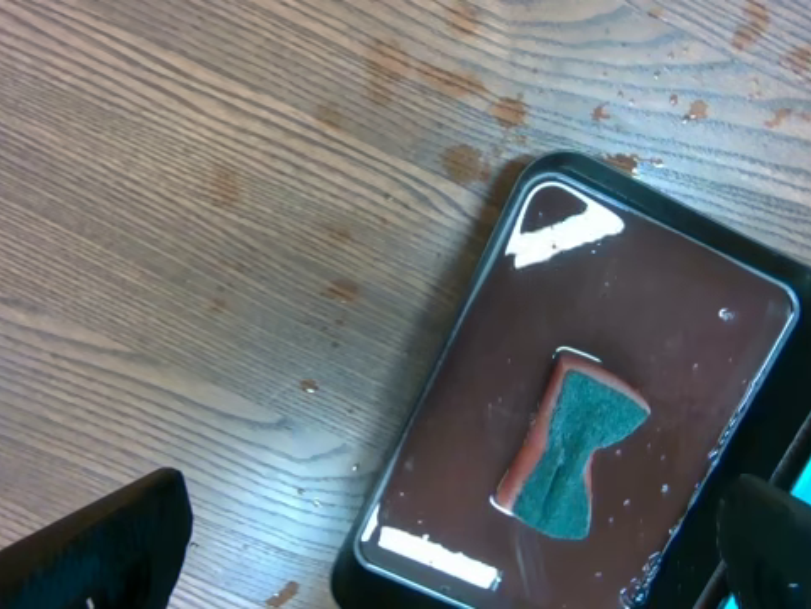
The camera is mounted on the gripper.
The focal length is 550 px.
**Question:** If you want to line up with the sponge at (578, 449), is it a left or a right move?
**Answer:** right

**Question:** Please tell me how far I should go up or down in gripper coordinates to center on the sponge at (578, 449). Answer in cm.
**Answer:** 12.5 down

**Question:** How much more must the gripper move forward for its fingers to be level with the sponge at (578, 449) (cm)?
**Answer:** 15.8

